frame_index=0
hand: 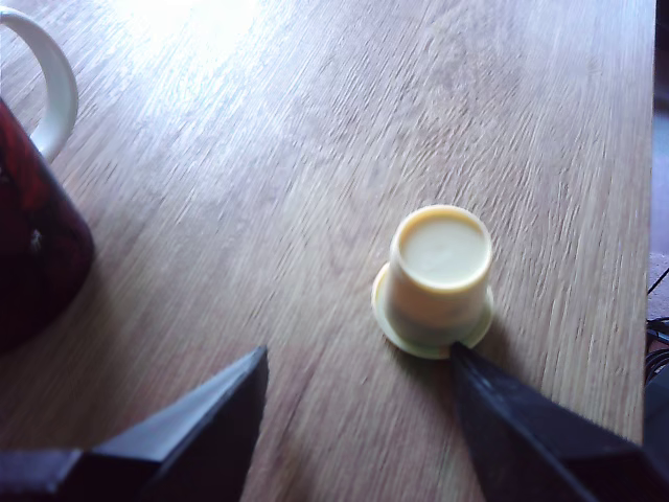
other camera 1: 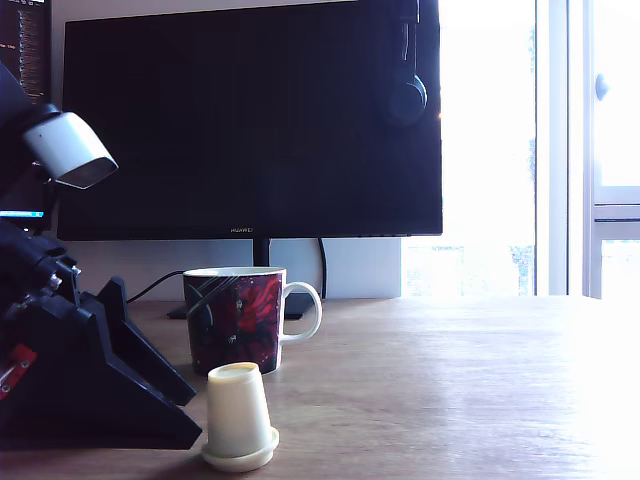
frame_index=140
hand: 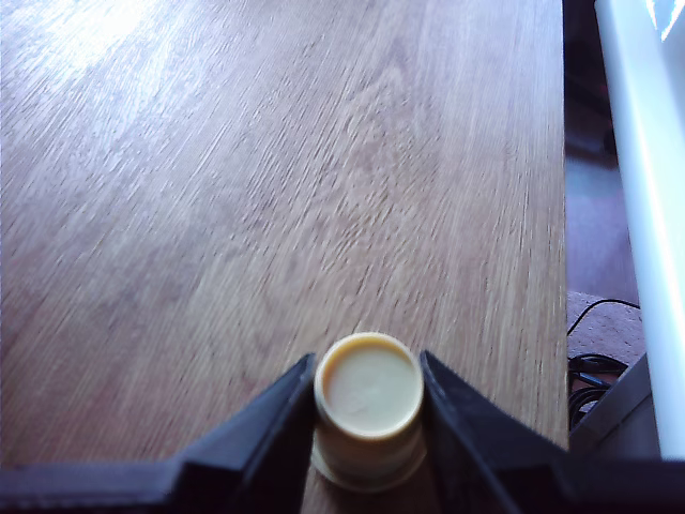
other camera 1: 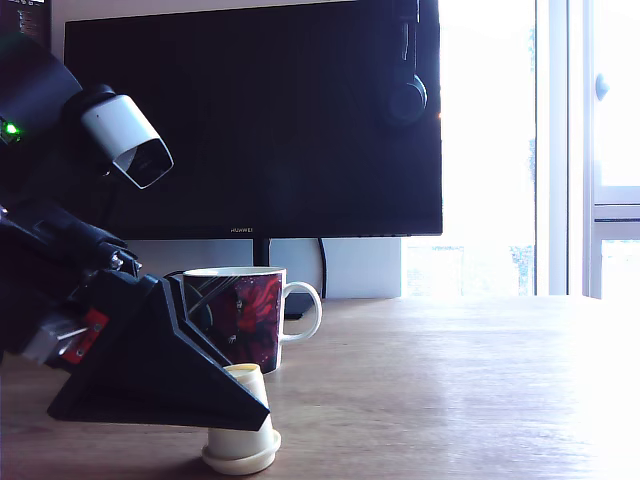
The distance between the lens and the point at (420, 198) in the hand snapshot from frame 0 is 17.2 centimeters.
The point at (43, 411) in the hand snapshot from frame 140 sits 13.8 centimeters from the camera.
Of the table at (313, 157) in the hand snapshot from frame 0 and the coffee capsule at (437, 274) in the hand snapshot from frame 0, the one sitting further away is the table.
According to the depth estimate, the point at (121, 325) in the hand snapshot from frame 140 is 15.4 centimeters from the camera.
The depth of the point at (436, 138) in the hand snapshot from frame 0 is 18.7 centimeters.
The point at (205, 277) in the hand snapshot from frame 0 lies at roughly 16.1 centimeters from the camera.
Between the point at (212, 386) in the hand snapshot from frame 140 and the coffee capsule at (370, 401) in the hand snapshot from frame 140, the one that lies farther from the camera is the point at (212, 386) in the hand snapshot from frame 140.
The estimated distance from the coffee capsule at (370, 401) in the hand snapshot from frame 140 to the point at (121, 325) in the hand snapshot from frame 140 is 9.0 centimeters.
